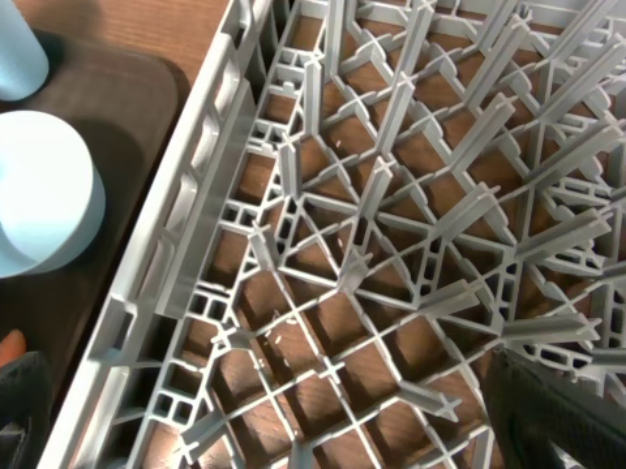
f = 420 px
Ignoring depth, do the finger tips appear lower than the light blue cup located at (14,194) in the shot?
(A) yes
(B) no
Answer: A
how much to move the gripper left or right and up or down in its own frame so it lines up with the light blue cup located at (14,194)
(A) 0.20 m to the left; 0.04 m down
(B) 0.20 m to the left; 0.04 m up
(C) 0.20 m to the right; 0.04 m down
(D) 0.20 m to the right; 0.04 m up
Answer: A
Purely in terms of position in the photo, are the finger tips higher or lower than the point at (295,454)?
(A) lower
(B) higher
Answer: B
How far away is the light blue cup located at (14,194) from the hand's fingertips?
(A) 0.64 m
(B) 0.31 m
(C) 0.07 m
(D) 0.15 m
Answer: B
